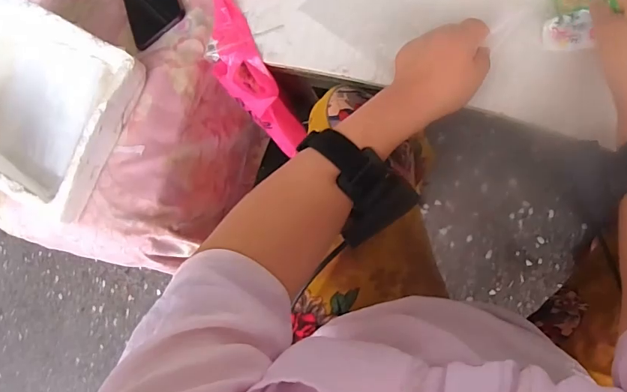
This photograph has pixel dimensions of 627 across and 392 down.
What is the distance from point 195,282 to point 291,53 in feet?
0.874

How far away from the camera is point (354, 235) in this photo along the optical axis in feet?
1.264

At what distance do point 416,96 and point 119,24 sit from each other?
0.465 metres

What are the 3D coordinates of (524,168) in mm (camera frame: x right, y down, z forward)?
(403, -62, 823)

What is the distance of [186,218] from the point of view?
22.18 inches

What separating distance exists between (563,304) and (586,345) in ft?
0.189

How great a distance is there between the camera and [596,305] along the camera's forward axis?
0.390 meters

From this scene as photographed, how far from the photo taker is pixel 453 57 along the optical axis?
351 mm

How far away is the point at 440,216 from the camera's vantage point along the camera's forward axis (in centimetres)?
85.1

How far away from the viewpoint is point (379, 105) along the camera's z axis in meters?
0.350

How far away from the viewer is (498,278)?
31.00 inches

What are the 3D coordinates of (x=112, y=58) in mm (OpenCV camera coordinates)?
(-259, -173, 515)

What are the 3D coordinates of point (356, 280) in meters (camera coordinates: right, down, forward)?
(0.040, 0.079, 0.428)

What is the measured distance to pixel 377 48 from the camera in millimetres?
435

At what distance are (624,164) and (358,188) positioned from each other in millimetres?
208

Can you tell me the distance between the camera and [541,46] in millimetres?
389
